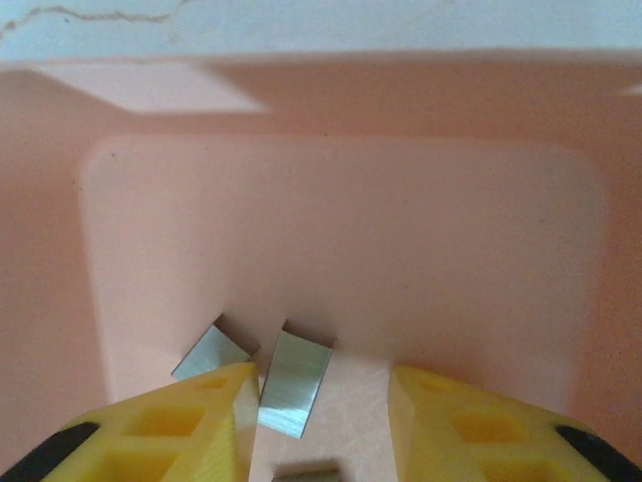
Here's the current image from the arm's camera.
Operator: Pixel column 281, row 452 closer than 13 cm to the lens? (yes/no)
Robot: yes
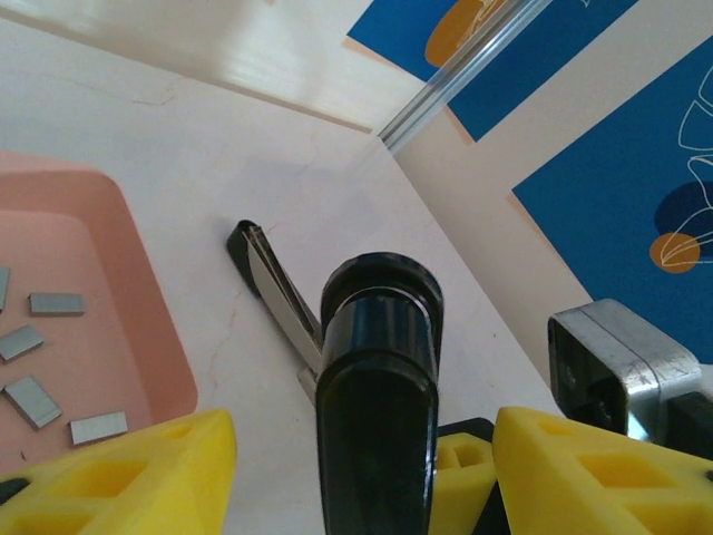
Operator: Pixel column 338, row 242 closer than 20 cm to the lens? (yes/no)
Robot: no
